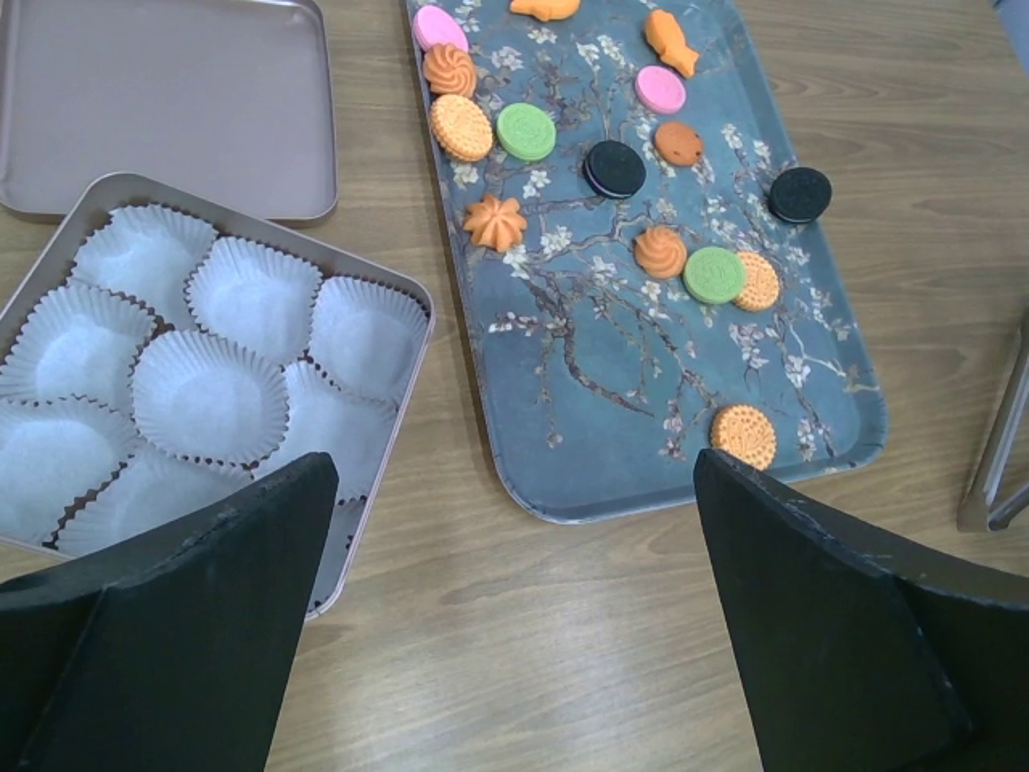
Q1. If the orange cookie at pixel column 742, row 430 and the green disc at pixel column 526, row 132 are sorted by x with reverse=True, which ends up last, the orange cookie or the green disc?
A1. the green disc

Q2. Sweeping your eyes across the image from left to right, which do you reach first, the orange cookie or the green disc?
A2. the green disc

